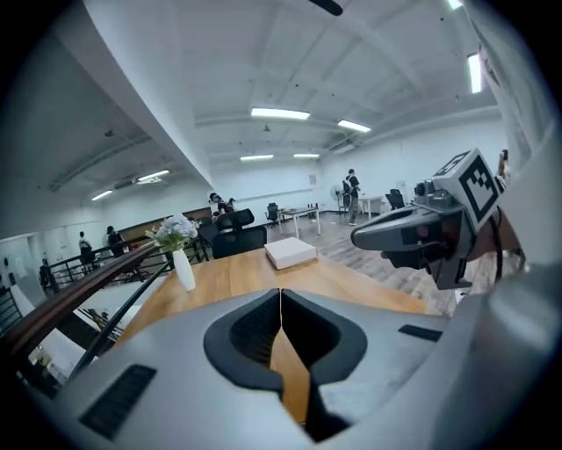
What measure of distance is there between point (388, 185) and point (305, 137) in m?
3.598

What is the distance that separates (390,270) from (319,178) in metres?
5.723

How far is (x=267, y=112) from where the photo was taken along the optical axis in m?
2.047

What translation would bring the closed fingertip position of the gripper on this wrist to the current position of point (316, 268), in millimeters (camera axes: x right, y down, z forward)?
(173, 161, 515)

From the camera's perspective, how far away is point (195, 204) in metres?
4.829

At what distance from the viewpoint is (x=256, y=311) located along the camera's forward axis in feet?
0.252

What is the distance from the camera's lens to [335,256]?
2.343 metres

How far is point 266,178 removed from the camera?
5.823 metres

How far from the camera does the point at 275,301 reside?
3.78 inches

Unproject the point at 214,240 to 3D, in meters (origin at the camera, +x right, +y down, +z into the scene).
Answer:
(-0.623, 0.148, 1.195)

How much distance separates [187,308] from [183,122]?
9.277ft

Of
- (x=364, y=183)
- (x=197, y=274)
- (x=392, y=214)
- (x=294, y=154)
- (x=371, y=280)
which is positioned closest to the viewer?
(x=392, y=214)

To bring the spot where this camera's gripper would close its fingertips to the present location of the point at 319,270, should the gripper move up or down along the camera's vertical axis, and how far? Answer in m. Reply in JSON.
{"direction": "down", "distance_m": 0.163}

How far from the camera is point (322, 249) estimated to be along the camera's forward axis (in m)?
2.763

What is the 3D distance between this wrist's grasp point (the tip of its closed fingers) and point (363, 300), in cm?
40.3

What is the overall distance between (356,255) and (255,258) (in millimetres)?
2056

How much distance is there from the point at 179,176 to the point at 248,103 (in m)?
3.973

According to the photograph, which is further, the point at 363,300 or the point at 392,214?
the point at 363,300

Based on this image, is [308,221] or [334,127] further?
[308,221]

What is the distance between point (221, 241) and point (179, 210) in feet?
16.121

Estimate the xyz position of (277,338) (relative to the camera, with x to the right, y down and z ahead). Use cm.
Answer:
(-0.5, 29.8, 28.5)

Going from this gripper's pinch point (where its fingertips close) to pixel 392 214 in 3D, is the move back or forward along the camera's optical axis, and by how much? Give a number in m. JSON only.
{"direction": "forward", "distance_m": 0.057}

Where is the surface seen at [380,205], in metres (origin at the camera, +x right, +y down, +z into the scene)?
(3.669, -0.721, 4.132)

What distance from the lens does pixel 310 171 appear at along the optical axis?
635.9 cm

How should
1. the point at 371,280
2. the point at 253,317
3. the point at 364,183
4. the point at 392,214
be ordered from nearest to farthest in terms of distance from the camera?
the point at 253,317 < the point at 392,214 < the point at 371,280 < the point at 364,183

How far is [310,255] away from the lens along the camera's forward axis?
718 mm
